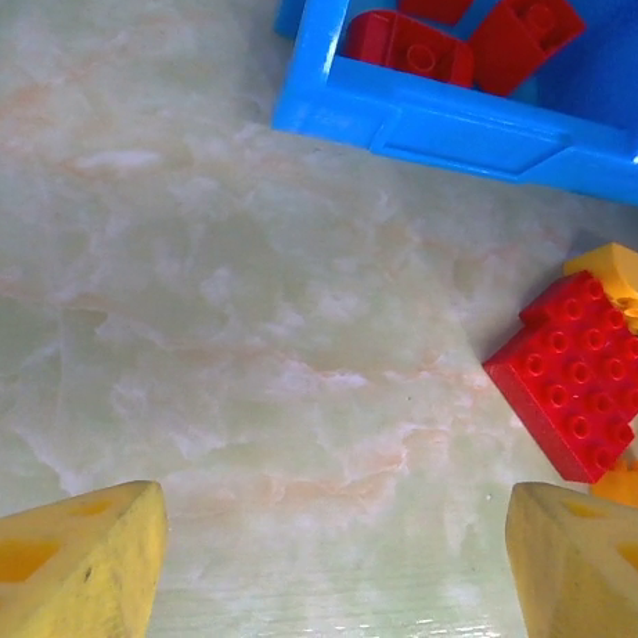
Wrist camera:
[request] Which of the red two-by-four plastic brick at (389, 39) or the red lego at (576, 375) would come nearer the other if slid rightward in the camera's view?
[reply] The red two-by-four plastic brick
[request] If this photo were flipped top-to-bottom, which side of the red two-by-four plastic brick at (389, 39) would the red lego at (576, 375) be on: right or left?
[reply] Right
